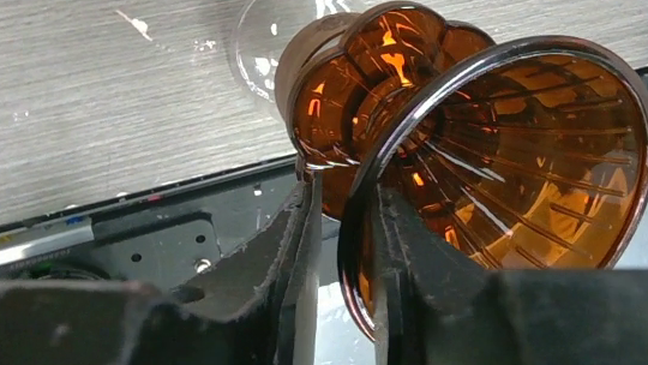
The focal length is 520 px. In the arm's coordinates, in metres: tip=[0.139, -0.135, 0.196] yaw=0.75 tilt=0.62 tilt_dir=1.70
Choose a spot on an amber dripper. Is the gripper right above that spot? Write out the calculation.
Amber dripper: at (519, 168)
Where the gripper would land: (329, 169)
Error right in the picture ≈ 0.072 m
Error up in the picture ≈ -0.012 m
Picture right, in the arm's axes = (cos(yaw), sin(yaw)) = (cos(0.75), sin(0.75)) = (0.732, 0.682)
Picture up, in the arm's axes = (-sin(yaw), cos(yaw)) = (-0.682, 0.732)
Move = error right × picture right + error up × picture up = 0.072 × (0.732, 0.682) + (-0.012) × (-0.682, 0.732) = (0.061, 0.040) m
Goal = tip + move = (0.139, -0.135) + (0.061, 0.040) = (0.200, -0.095) m
Length of the move = √(0.061² + 0.040²) = 0.073 m
Lined up (within 0.02 m)? 0.073 ≥ 0.02, so no
